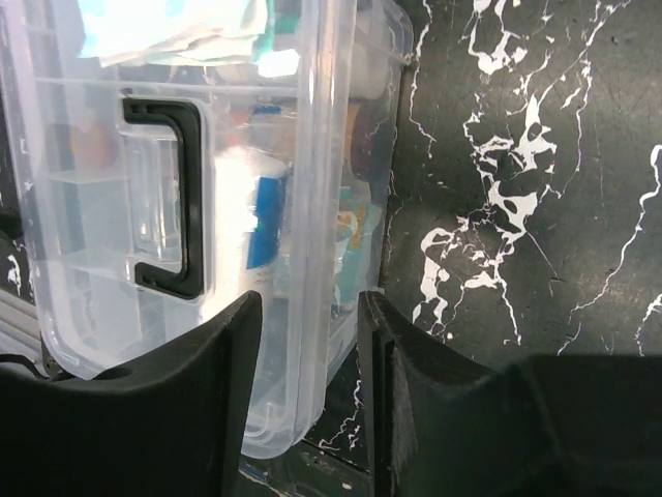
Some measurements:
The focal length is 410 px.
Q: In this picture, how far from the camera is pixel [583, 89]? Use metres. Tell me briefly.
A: Somewhere near 0.209 metres.
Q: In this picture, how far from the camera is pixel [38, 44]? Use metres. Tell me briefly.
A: Somewhere near 0.185 metres.
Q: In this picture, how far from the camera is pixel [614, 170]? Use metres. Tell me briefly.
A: Somewhere near 0.213 metres.
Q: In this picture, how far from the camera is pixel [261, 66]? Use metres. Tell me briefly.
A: Somewhere near 0.150 metres.
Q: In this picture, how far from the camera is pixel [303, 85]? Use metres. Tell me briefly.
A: Somewhere near 0.143 metres.
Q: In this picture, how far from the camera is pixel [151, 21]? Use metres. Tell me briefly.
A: Somewhere near 0.161 metres.
